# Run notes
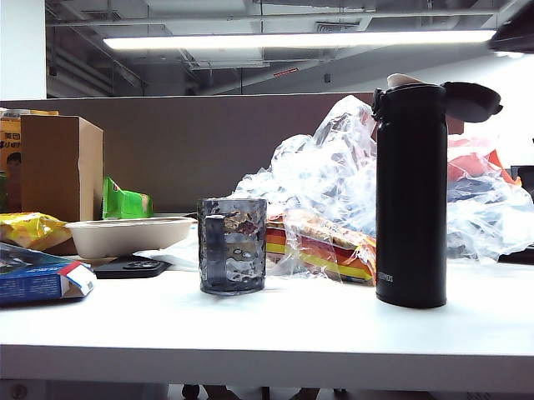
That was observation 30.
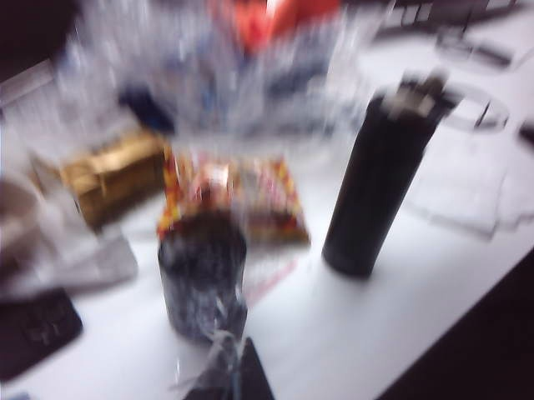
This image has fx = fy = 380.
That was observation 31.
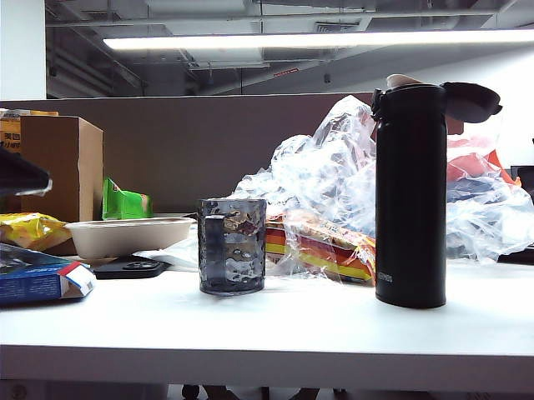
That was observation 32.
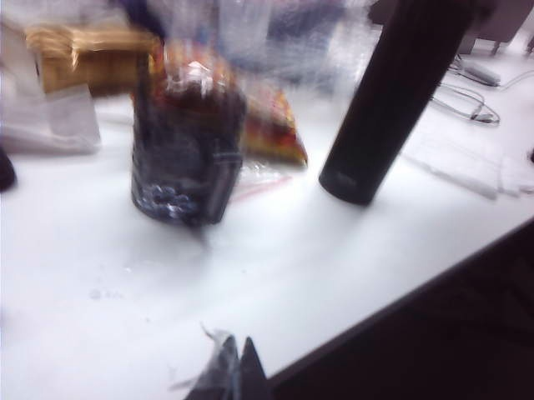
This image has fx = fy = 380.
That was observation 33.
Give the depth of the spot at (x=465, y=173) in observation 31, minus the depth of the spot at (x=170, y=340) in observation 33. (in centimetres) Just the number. 40.2
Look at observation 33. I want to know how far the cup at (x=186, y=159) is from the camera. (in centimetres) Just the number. 25.2
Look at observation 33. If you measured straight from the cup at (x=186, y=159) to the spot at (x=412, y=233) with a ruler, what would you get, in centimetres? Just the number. 23.6
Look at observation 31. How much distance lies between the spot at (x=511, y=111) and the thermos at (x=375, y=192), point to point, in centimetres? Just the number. 64.0
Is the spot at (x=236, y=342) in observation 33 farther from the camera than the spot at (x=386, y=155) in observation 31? no
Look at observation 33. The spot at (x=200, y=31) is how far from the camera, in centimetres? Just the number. 47.2
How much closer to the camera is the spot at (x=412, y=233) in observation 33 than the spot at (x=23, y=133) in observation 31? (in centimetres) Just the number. 8.2
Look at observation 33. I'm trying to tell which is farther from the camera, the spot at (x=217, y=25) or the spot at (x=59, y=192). spot at (x=217, y=25)
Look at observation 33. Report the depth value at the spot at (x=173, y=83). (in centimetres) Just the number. 23.3
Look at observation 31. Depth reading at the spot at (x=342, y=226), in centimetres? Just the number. 40.6
